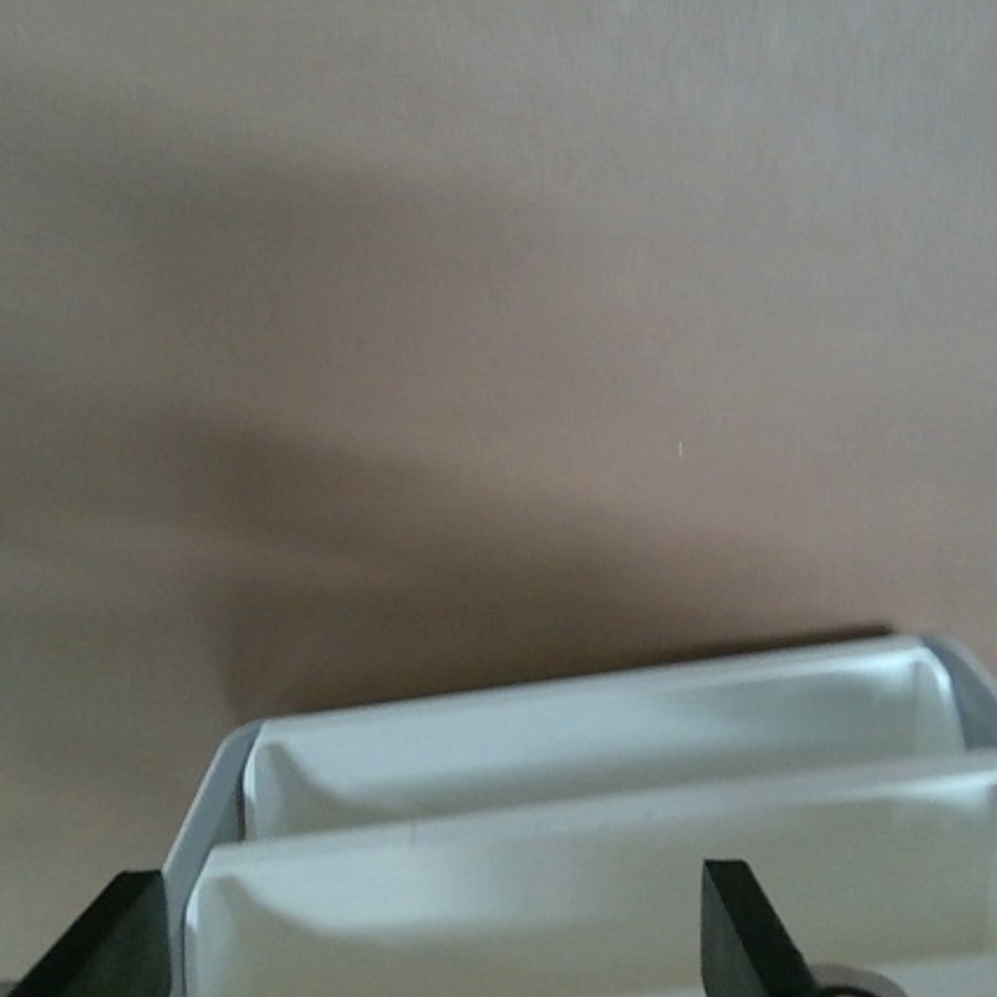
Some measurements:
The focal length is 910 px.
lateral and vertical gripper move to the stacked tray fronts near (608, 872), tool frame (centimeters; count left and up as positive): [-4.4, -5.0]
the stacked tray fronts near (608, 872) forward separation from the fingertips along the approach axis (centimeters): 11.3
